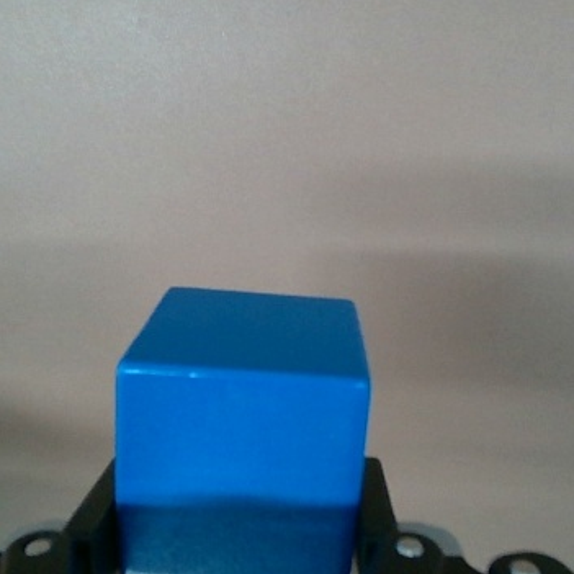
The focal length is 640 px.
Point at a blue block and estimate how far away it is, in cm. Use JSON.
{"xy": [241, 386], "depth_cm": 12.8}
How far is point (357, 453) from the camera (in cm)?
13.0
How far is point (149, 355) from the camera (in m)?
0.132
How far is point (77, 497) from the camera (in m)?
0.402
